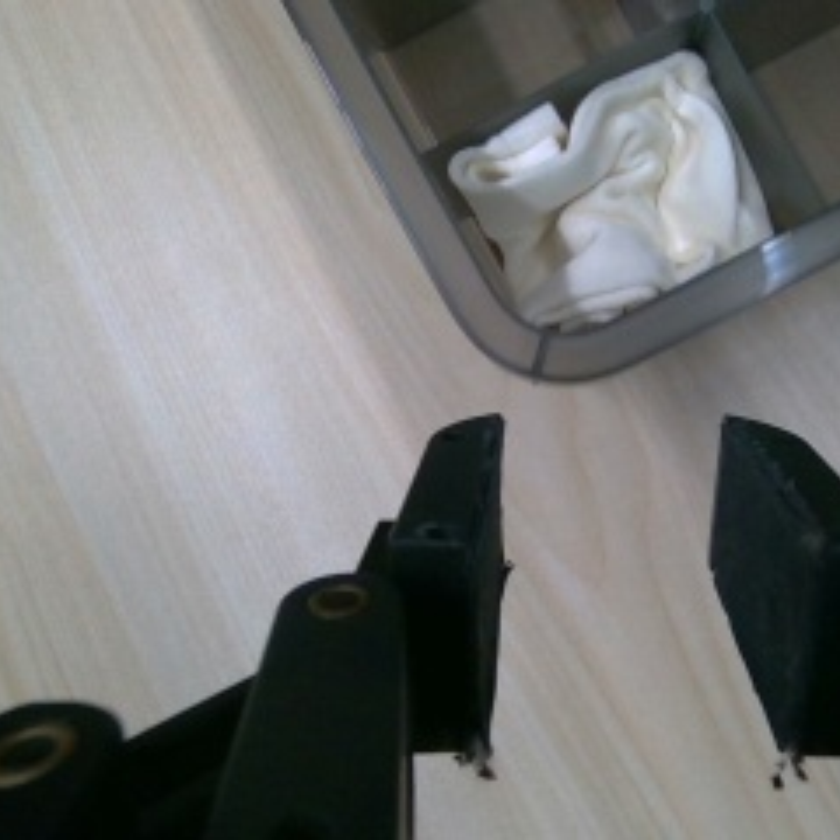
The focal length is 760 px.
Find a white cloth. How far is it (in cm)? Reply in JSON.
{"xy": [614, 204], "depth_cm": 18.7}
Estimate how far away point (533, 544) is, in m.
0.219
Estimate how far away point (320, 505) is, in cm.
22.2
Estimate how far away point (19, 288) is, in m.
0.231
